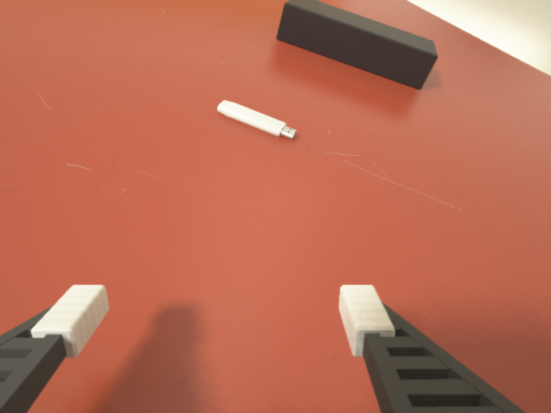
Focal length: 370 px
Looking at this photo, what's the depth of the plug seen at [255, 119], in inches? approximately 7.9 inches
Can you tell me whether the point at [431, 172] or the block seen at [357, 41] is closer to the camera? the point at [431, 172]
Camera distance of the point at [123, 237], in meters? approximately 0.127 meters
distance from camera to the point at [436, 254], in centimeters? approximately 16.1 centimeters
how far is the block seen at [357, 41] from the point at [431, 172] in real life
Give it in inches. approximately 6.0 inches
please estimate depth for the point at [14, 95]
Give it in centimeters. approximately 17.1 centimeters
